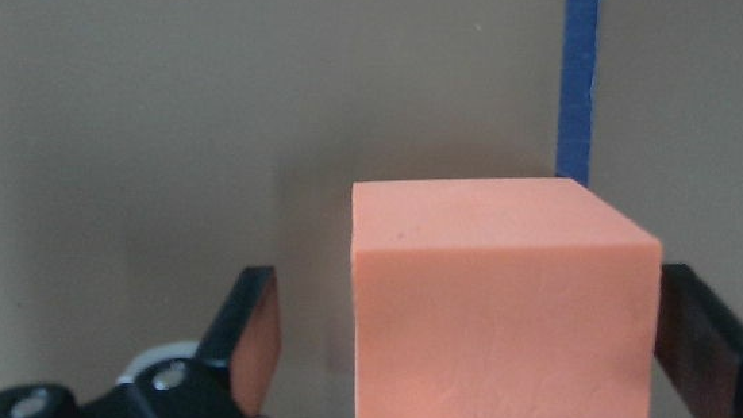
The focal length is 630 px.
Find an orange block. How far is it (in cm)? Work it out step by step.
Location: (507, 294)
Edges: (355, 317), (655, 317)
Span in the image = 655 - 355 = 300 px
True span ~ 5.8 cm
Distance from the camera = focal length * true span / span in the image = 630 * 5.8 / 300 = 12.2 cm
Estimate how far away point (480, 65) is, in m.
0.18
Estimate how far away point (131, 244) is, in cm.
17.8
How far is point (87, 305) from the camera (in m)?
0.18
